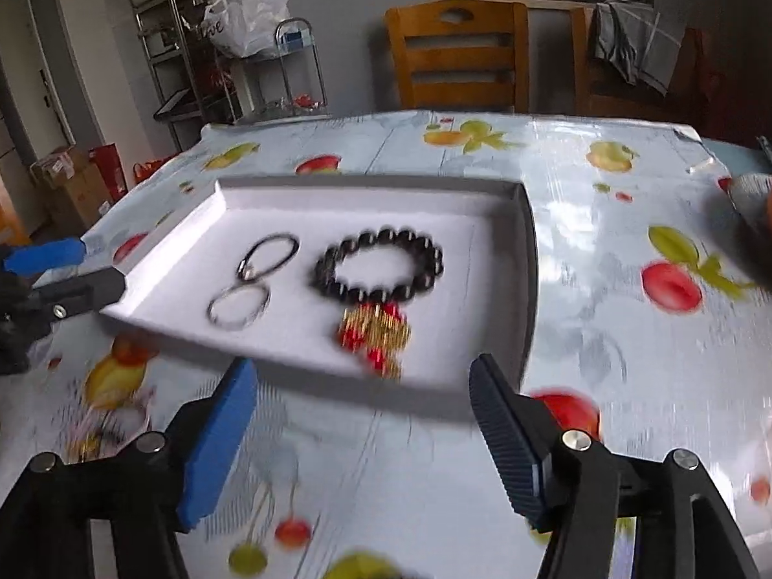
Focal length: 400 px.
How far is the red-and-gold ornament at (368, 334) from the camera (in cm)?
22.6
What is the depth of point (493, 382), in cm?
10.0
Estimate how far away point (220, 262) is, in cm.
32.3
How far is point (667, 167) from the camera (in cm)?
33.5
